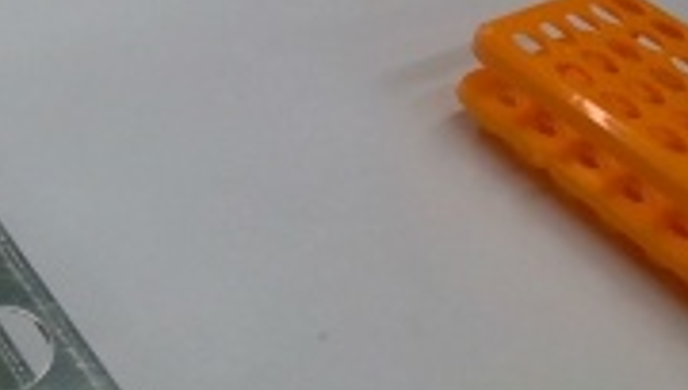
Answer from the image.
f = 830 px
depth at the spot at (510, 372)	28 centimeters.
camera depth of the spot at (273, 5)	41 centimeters.
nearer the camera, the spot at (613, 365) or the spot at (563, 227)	The spot at (613, 365).
